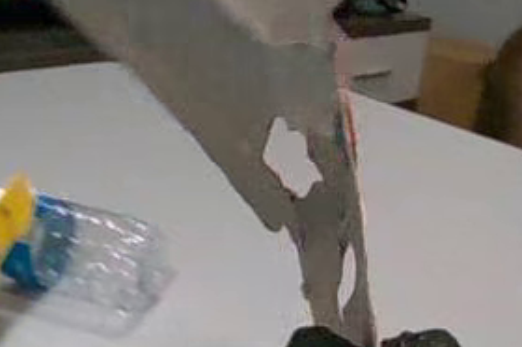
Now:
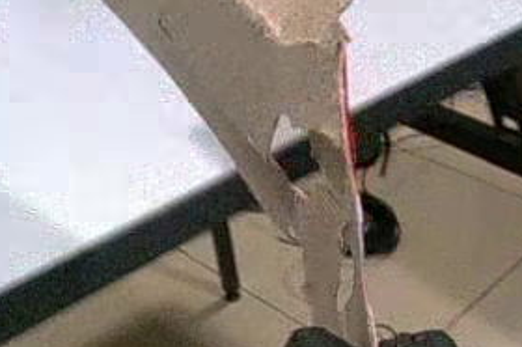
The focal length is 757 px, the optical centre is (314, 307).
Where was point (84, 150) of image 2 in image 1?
out of view
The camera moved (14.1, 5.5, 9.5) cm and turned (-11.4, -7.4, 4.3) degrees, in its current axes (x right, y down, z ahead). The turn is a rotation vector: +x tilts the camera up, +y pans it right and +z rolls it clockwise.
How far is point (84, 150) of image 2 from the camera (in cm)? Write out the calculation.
In image 1: out of view, so can't triangulate
Depth ≈ 24.6 cm
